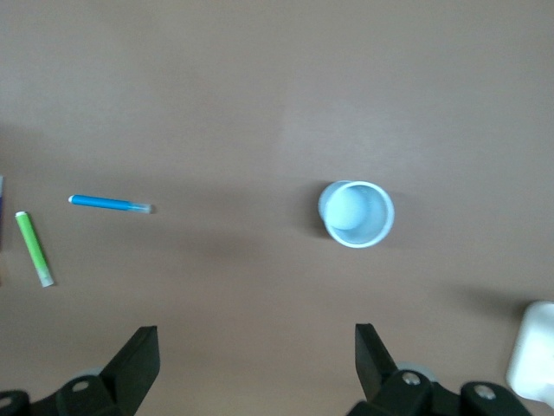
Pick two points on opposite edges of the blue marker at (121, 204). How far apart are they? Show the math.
Physical size ≈ 13.5 cm
Edges: (68, 198), (152, 209)
Size in pixels = √((152 − 68)² + (209 − 198)²) = 85 px
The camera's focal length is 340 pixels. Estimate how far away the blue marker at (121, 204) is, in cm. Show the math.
Distance = focal length × physical size ÷ size in pixels = 340 × 13.5 ÷ 85 = 54.0 cm
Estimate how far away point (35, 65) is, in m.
0.522
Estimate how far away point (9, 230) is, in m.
0.560
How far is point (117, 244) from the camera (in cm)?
55.8
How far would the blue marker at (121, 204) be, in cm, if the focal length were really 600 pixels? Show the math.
Distance = focal length × physical size ÷ size in pixels = 600 × 13.5 ÷ 85 = 95.3 cm
